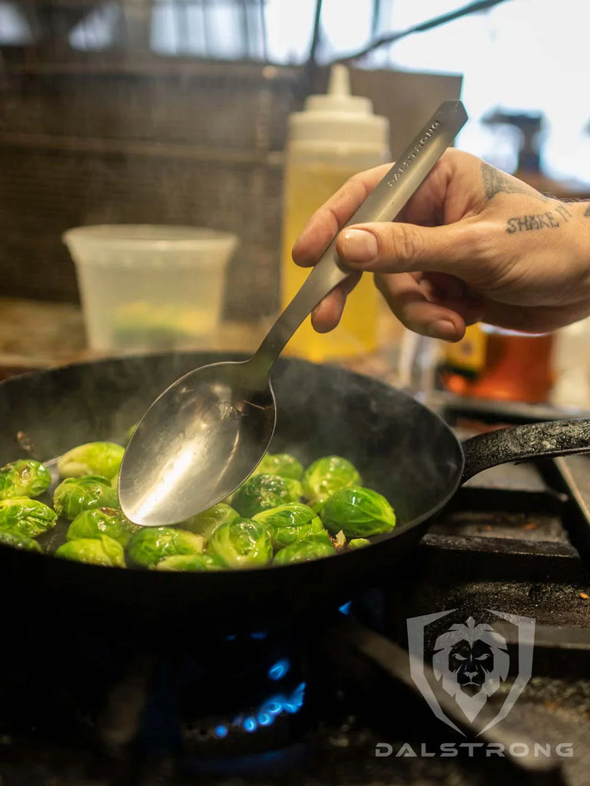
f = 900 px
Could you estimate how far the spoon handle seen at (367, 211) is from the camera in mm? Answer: 397 mm
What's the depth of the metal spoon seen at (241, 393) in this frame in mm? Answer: 430 mm
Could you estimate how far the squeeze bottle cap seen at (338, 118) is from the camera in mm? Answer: 558 mm
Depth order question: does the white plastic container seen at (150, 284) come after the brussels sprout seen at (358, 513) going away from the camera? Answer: yep
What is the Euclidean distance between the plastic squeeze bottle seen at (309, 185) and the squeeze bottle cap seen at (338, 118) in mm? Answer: 48 mm
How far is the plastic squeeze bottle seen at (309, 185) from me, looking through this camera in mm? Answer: 586 mm
